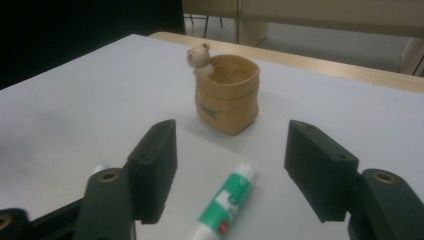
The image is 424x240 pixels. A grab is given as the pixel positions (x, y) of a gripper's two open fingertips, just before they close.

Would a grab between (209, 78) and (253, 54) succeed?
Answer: No

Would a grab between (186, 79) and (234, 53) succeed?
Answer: Yes

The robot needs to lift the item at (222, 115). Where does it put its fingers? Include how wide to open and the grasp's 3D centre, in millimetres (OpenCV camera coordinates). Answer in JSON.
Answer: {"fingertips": [[184, 72], [254, 59]], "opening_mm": 90, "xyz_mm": [11, -69, 271]}

